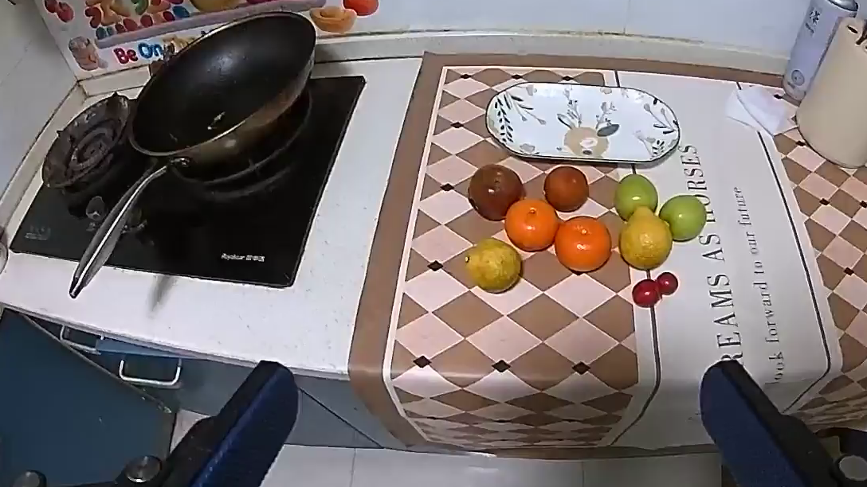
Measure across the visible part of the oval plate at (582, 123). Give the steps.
Real size: about 28.6 cm
Edge pixels: (484, 116), (681, 129)
Size in the image = sqrt((681 - 484)^2 + (129 - 116)^2) = 197 px
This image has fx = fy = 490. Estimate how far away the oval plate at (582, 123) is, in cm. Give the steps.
Distance = focal length * real size / size in the image = 490 * 28.6 / 197 = 71.1 cm
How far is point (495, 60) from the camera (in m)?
0.804
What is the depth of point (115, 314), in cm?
53.0
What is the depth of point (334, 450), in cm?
114.1
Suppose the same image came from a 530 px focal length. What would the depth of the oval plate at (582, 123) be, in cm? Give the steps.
Distance = focal length * real size / size in the image = 530 * 28.6 / 197 = 76.9 cm
